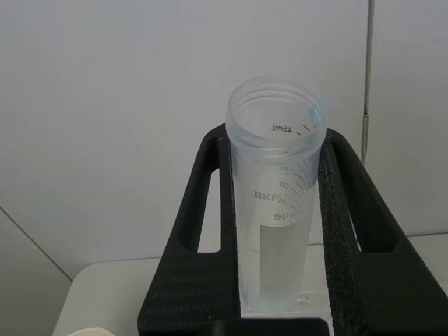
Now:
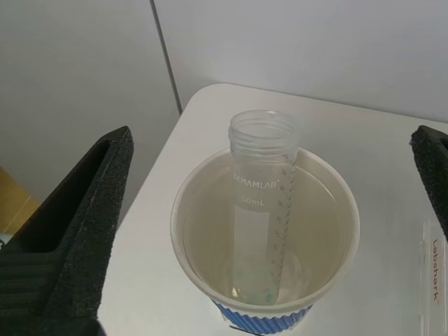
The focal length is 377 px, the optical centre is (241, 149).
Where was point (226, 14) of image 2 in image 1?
[78, 233]
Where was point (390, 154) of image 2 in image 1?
hidden
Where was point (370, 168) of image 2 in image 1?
hidden
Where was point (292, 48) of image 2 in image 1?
[126, 239]
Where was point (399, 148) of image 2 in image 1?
hidden
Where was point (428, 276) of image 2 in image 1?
out of view
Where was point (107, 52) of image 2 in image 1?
[14, 264]
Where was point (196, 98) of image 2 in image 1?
[79, 282]
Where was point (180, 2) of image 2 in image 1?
[48, 233]
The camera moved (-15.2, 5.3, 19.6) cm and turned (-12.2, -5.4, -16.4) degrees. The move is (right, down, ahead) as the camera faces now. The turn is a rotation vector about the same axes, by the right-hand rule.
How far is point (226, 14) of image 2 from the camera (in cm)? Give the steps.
Same point in image 1: (78, 233)
Lens distortion: small
Corrected for the turn = (78, 233) rotated by (12.2, 5.4, 16.4) degrees = (115, 109)
Parallax in x = 115 − 226 = -111 px
Pixels from centre = 115 − 241 = -126 px
Depth = (focal length × move right − pixels from centre × move ahead) ÷ parallax = (377 × (-15.2) − (-126) × 19.6) ÷ (-111) = (-5730.4 − (-2469.6)) ÷ (-111) = -3260.8 ÷ (-111) = 29.4 cm
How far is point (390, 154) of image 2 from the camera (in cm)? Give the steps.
Same point in image 1: hidden, so can't triangulate
Depth ≈ 29.7 cm
